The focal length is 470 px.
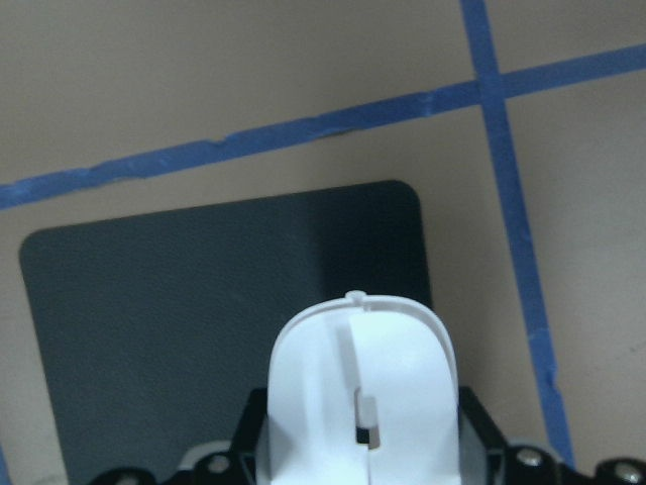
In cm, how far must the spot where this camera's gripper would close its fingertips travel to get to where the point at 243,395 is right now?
5.8

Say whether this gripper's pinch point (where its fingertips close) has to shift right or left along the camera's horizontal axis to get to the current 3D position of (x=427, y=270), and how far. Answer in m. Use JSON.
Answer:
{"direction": "right", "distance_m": 0.030}

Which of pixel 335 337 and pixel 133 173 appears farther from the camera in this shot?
pixel 133 173

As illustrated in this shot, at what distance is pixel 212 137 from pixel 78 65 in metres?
0.06

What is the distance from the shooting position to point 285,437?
0.14 metres

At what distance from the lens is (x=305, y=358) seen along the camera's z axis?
0.14m

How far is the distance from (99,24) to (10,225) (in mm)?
89

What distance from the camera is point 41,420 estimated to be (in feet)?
0.64

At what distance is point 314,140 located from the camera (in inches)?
7.46

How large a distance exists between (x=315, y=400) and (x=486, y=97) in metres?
0.14

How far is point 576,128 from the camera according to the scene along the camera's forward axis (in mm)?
191

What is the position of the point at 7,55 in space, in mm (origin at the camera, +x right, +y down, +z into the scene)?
(-128, -74, 185)

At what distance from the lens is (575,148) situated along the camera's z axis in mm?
192

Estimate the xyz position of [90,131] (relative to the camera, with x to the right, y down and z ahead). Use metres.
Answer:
(-0.096, -0.043, 0.187)

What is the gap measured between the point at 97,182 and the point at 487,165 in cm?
15.9

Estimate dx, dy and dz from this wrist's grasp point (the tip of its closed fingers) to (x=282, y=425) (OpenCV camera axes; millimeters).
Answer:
(-25, -6, -23)

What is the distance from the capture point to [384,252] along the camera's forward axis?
193 millimetres

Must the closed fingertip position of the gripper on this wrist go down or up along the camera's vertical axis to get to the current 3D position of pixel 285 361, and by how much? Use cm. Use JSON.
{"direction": "up", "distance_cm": 2.5}

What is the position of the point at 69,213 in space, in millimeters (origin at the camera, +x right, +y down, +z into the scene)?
(-106, -10, 189)

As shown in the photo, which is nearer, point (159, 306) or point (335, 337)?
point (335, 337)

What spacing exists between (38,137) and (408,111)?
0.15 m

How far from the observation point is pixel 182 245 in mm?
191

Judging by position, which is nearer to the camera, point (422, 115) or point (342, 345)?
point (342, 345)

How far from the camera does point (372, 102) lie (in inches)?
7.44
